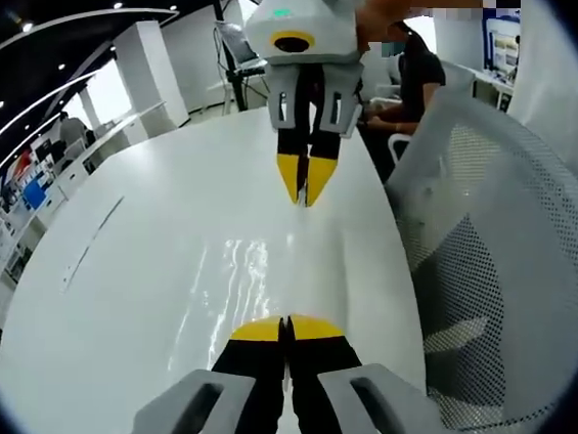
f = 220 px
**Question:** how far is it the white table located at (x=132, y=277) to point (x=424, y=267)
[A] 151.5 centimetres
[B] 38.5 centimetres
[C] 76.3 centimetres
**Answer:** [B]

**Question:** how far is it point (x=197, y=287) to point (x=101, y=142)
[A] 1115.7 centimetres
[B] 292.3 centimetres
[C] 571.0 centimetres
**Answer:** [B]

**Question:** how far is it point (x=126, y=356) to point (x=371, y=116)
[A] 120.3 centimetres
[B] 26.4 centimetres
[C] 56.4 centimetres
**Answer:** [A]

**Question:** how far is it point (x=347, y=307) to point (x=415, y=372)
[A] 9.4 centimetres
[B] 15.9 centimetres
[C] 26.7 centimetres
**Answer:** [A]

**Question:** Find the depth of the white table located at (x=132, y=277).
[A] 77.3 centimetres
[B] 24.9 centimetres
[C] 14.1 centimetres
[D] 43.9 centimetres
**Answer:** [B]

**Question:** distance from camera to point (x=101, y=142)?
[A] 352.9 centimetres
[B] 182.8 centimetres
**Answer:** [B]

**Question:** Looking at this photo, is point (x=371, y=116) or point (x=424, y=267) farther from where the picture was taken?
[A] point (x=424, y=267)
[B] point (x=371, y=116)
**Answer:** [B]

